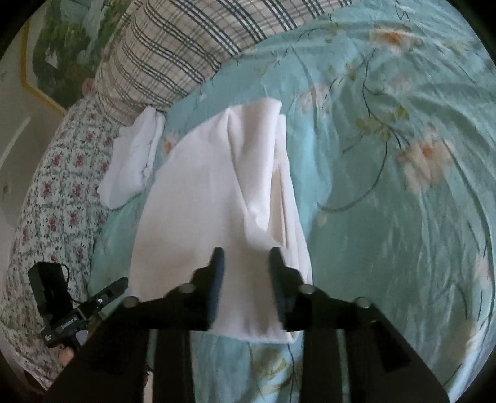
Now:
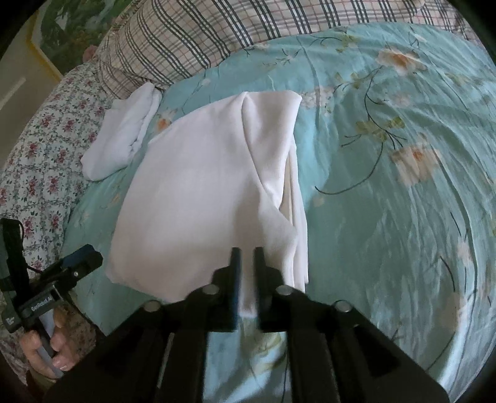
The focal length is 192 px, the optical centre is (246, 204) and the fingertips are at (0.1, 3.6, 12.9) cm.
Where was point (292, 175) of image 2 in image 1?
[284, 192]
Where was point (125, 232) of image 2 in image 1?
[140, 257]
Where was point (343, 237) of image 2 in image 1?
[346, 262]
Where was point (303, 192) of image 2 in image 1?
[304, 211]
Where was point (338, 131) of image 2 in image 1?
[338, 134]
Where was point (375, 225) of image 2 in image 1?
[380, 245]
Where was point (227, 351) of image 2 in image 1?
[239, 373]
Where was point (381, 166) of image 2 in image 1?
[386, 171]
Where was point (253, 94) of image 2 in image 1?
[236, 109]
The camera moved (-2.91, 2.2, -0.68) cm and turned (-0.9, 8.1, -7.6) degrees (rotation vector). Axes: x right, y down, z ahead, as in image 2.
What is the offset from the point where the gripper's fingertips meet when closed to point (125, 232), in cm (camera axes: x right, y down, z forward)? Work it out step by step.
Match in image 1: (140, 257)
Lens distortion: too large to triangulate
Estimated depth ≈ 19.0 cm
Right of the camera ≈ -14.0 cm
Down from the camera ≈ 3.3 cm
Offset = (right, down, depth) - fingertips = (-14.0, 3.3, 19.0) - (0.1, 3.6, 12.9) = (-14.1, -0.3, 6.1) cm
Between the fingers? no
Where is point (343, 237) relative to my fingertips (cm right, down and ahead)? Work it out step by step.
Match in image 1: (346, 262)
Lens distortion: noticeable, but triangulation still works here
Without the rotation = (346, 262) rotated by (0.9, -8.1, 7.6) degrees = (306, 266)
Shift in x = 306 - 343 = -37 px
Pixels from centre = 306 - 246 = 60 px
Depth = (focal length * move right - pixels from centre * move ahead) / shift = (192 * (-2.91) - 60 * (-0.68)) / (-37) = (-558.72 - (-40.8)) / (-37) = -517.92 / (-37) = 14.0 cm
Right of the camera ≈ 7.9 cm
Down from the camera ≈ 2.7 cm
Offset = (right, down, depth) - fingertips = (7.9, 2.7, 14.0) - (0.1, 3.6, 12.9) = (7.8, -0.9, 1.1) cm
Between the fingers? no
